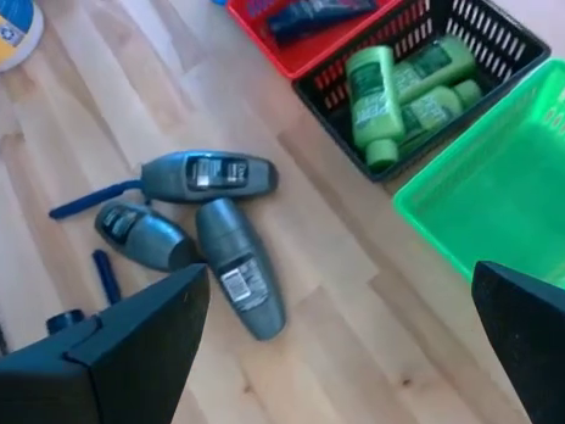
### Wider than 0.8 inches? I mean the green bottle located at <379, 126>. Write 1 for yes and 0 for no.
1

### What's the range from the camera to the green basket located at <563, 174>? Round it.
12 inches

